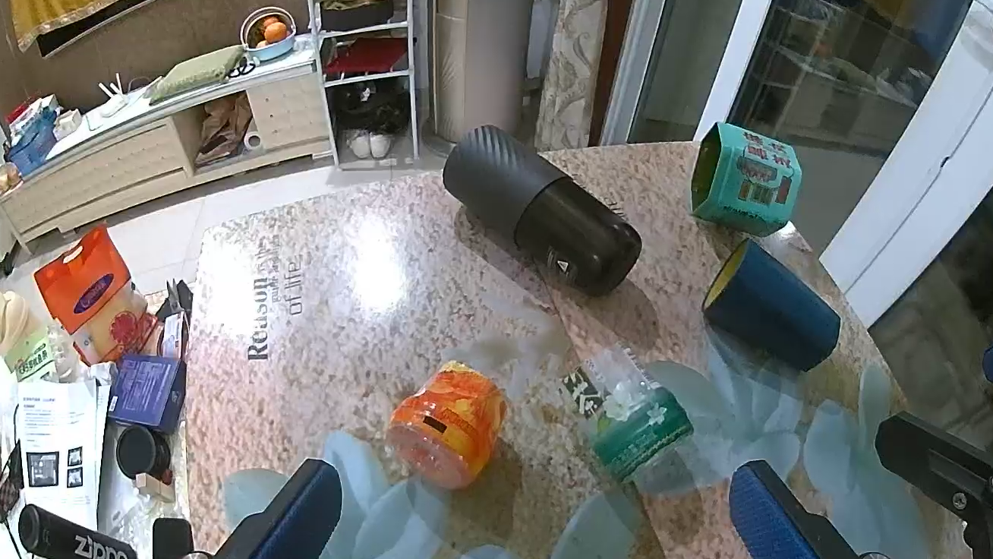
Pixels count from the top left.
1. Do you know how wide the large black cylinder at (x=516, y=191) is?
7.1 cm
2. Compute the norm of the vector from the teal box at (x=744, y=177) to the large black cylinder at (x=516, y=191).
21.6 cm
